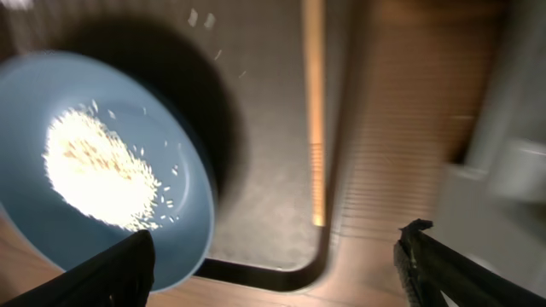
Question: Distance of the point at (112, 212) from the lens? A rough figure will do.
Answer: I'd say 27 cm.

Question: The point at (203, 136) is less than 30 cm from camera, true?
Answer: yep

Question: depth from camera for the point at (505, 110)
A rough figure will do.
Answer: I'd say 17 cm.

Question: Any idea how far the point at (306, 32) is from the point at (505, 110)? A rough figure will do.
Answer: Straight line: 14 cm.

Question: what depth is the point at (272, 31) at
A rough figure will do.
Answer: The point at (272, 31) sits about 19 cm away.

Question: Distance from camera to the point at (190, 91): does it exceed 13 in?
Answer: nope

